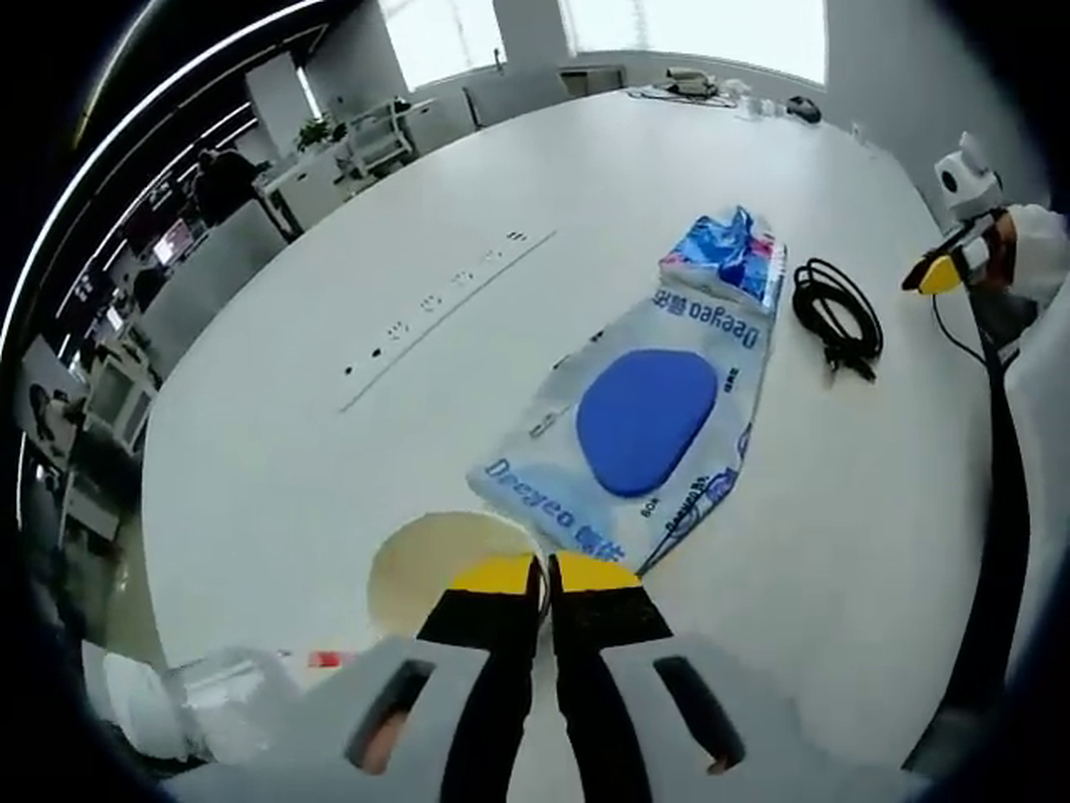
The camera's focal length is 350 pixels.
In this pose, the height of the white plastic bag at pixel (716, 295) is 3.0 cm.
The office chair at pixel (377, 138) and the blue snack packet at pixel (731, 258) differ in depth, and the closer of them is the blue snack packet.
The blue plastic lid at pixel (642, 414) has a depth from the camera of 20.9 cm.
